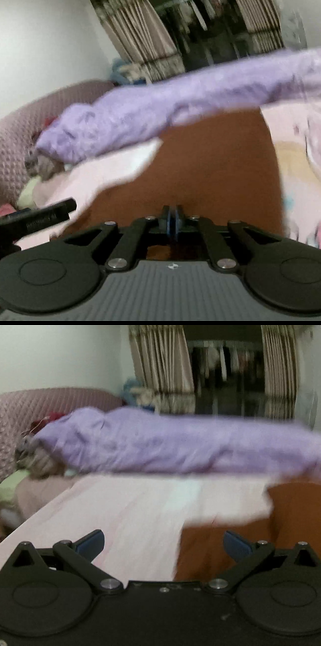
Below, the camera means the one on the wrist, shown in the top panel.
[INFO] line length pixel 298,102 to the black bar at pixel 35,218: 27.0 in
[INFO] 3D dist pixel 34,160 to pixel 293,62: 59.0 in
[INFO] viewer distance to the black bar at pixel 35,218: 6.3 in
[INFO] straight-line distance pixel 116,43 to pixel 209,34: 61.4 in
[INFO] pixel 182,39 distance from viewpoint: 107.4 in
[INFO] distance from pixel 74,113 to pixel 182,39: 102.0 in
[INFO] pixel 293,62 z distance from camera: 22.3 in
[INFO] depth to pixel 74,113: 43.2 in
